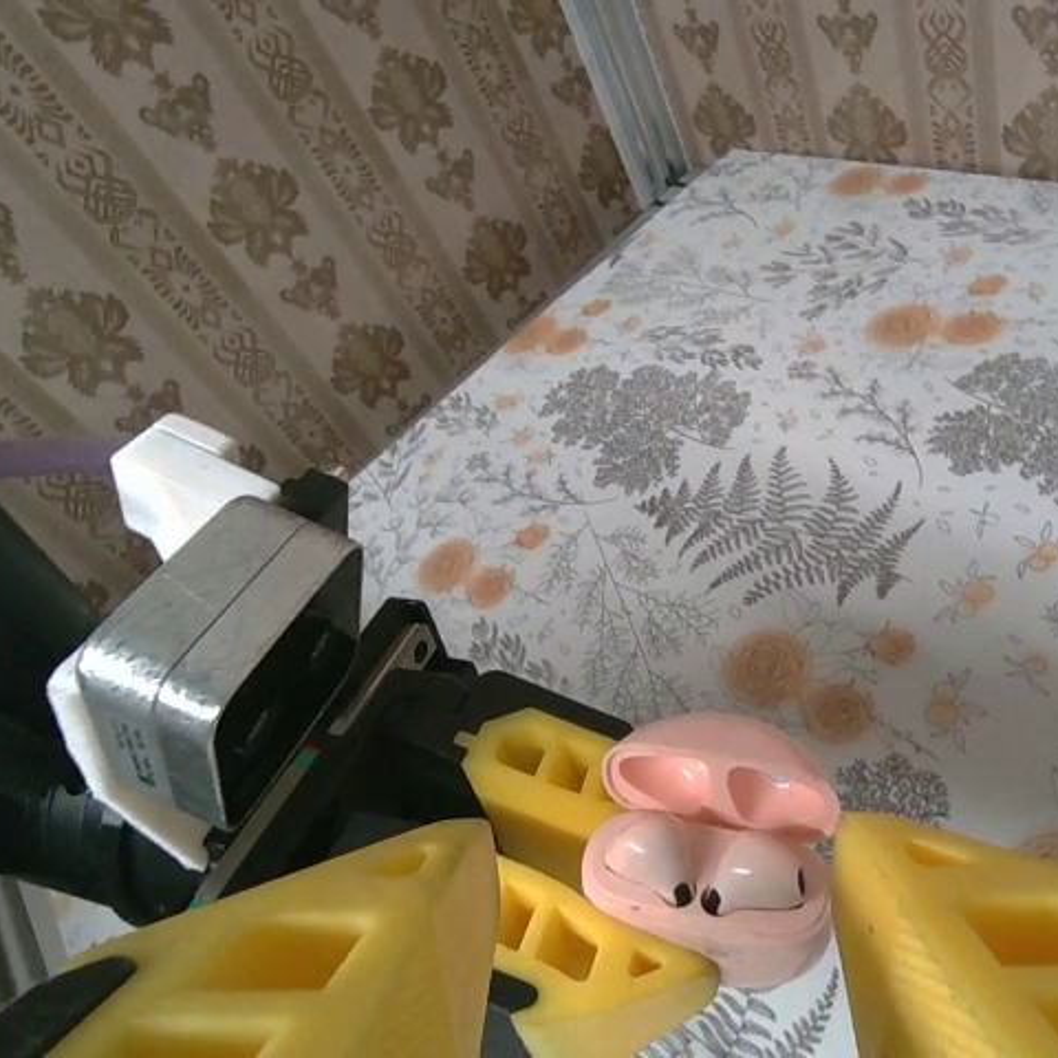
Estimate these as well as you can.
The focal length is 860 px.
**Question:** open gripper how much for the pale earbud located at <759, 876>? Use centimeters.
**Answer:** 1.6 cm

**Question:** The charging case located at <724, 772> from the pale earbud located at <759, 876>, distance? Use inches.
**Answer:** 0.8 in

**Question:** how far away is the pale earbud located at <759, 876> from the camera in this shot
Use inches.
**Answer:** 6.0 in

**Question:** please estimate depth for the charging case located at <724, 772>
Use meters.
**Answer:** 0.164 m

